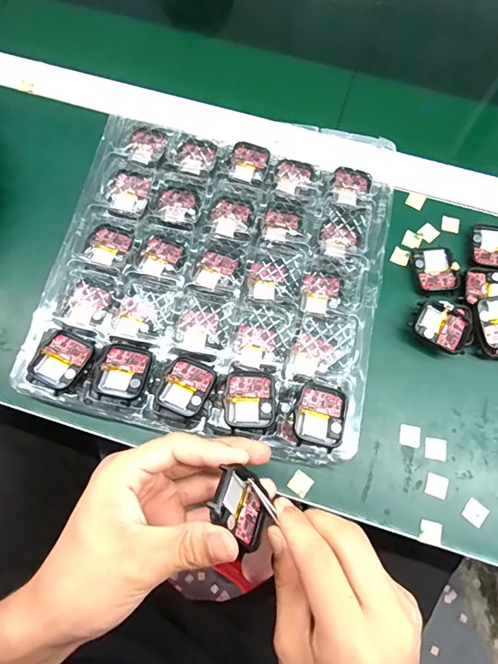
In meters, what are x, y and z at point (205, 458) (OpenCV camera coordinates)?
(-0.026, 0.073, 0.239)

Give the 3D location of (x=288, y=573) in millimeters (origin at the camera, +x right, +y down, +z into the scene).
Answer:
(22, 137, 233)

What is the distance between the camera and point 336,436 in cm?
29.8

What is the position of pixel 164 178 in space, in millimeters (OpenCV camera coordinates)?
(-78, -143, 380)

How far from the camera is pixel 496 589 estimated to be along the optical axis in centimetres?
95.3

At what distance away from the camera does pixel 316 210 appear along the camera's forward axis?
0.369 m

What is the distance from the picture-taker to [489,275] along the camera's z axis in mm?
359

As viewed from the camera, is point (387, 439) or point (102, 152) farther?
point (102, 152)

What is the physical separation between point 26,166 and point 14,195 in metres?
0.035

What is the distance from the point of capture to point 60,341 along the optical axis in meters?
0.323

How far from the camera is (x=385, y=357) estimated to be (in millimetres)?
345

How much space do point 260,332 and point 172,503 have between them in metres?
0.141

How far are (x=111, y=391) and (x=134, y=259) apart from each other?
0.118 m

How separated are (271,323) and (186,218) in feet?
0.418

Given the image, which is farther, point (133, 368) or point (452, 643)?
point (452, 643)

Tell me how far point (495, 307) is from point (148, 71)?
19.35 inches

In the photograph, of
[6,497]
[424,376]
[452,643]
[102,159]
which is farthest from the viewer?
[452,643]

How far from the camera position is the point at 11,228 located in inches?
15.05

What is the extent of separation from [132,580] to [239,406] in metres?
0.131

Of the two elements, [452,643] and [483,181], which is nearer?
[483,181]

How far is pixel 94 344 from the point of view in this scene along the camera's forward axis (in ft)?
1.074

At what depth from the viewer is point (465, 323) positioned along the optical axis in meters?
0.339

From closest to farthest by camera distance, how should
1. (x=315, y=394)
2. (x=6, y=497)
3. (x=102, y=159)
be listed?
1. (x=315, y=394)
2. (x=102, y=159)
3. (x=6, y=497)
